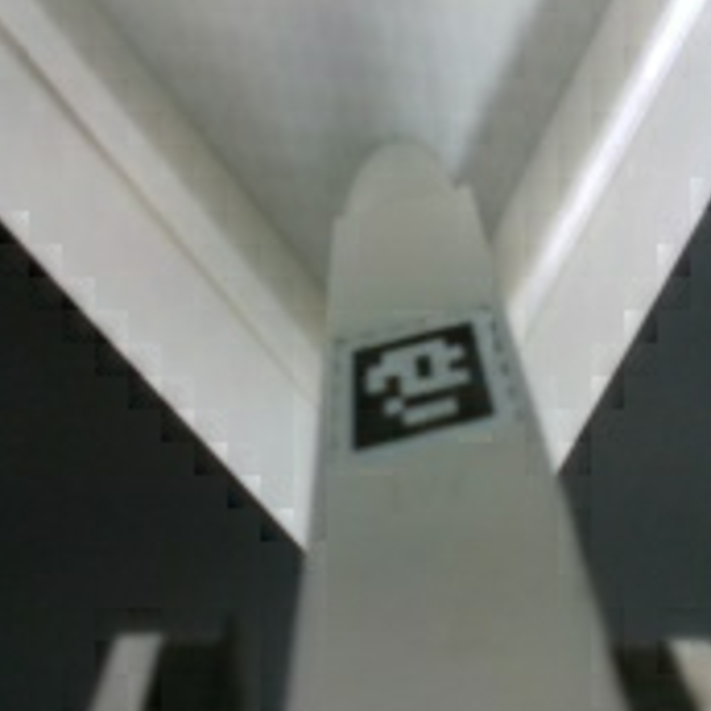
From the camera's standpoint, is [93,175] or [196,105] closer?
[93,175]

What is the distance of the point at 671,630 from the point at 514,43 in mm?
124

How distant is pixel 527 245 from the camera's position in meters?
0.161

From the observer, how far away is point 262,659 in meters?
0.213

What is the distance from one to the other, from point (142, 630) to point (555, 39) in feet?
0.521

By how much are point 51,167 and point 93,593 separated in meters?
0.089

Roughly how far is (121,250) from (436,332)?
8.6cm

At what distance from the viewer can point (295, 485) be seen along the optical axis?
0.554 feet

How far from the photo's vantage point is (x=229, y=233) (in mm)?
157

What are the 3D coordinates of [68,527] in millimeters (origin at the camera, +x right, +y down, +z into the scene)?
(-87, 29, 201)

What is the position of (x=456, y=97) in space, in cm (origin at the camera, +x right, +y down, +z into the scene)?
(2.7, -3.9, 17.3)

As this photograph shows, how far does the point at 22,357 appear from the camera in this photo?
18.8 centimetres

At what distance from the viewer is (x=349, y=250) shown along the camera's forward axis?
122 mm

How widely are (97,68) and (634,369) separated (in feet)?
0.504

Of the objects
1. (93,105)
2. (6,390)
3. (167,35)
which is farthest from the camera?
(6,390)

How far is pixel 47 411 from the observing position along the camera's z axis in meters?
0.192

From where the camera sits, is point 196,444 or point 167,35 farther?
point 196,444

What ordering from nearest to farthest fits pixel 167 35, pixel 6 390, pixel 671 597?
1. pixel 167 35
2. pixel 6 390
3. pixel 671 597

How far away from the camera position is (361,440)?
0.086 meters

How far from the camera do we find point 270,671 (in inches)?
8.44

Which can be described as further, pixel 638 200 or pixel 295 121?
pixel 295 121

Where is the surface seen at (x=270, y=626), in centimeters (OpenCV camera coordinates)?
(-2.7, 4.9, 21.0)

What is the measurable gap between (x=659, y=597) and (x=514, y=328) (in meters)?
0.092
